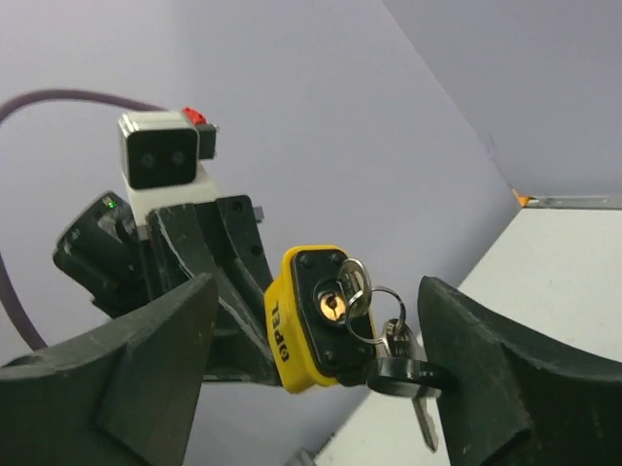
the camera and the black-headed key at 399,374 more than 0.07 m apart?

Yes

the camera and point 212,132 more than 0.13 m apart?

Yes

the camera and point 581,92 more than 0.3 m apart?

Yes

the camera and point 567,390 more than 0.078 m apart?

No

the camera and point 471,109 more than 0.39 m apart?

Yes

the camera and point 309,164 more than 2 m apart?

No

